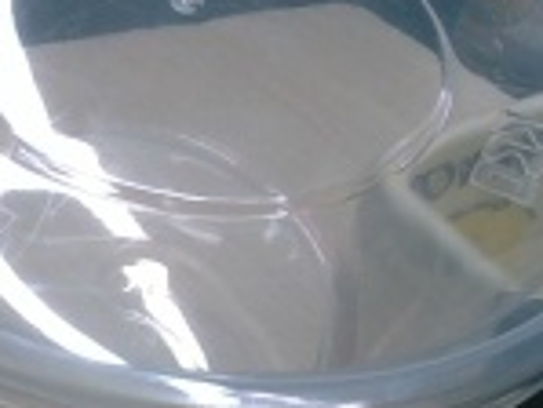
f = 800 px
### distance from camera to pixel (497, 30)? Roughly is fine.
Approximately 12 cm.

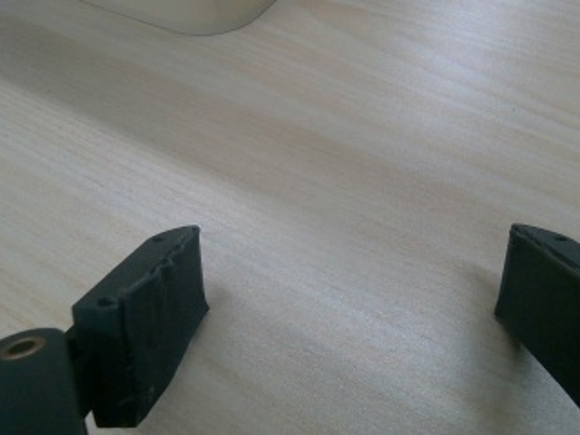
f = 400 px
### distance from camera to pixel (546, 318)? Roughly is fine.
Approximately 7 cm.

